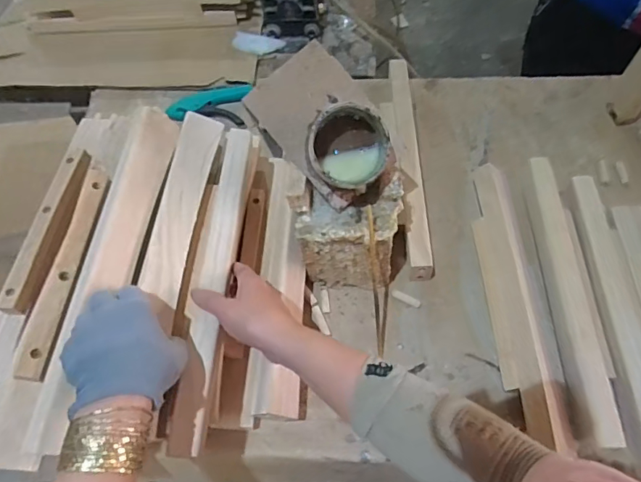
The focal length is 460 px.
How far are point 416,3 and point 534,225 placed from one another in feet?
6.945

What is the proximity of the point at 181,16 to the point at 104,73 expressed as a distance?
0.586 ft

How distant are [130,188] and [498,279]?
44.7cm

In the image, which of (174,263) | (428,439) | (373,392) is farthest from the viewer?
(174,263)

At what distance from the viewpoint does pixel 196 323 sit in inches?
18.52

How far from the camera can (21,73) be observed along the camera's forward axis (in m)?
0.908

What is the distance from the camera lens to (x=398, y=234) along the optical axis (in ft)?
2.070

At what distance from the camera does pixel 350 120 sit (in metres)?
0.527

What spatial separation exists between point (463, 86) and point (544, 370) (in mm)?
508

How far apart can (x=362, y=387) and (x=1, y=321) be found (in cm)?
43.0

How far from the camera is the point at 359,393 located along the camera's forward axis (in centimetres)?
38.0

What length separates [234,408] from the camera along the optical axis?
1.736ft

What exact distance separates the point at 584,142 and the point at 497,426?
543 millimetres

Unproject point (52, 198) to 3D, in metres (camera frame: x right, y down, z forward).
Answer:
(-0.338, -0.053, 0.615)

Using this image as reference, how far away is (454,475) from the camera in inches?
12.88

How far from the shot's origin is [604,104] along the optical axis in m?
0.730

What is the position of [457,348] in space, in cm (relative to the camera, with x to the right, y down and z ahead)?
(17.1, 13.3, 56.2)

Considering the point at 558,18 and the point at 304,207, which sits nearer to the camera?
the point at 304,207

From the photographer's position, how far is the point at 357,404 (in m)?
0.381

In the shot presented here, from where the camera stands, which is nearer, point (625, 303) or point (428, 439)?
point (428, 439)

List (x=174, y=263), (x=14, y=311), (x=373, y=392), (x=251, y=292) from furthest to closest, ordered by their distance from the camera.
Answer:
1. (x=14, y=311)
2. (x=174, y=263)
3. (x=251, y=292)
4. (x=373, y=392)

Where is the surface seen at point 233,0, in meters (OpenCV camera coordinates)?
(-0.158, -0.441, 0.876)
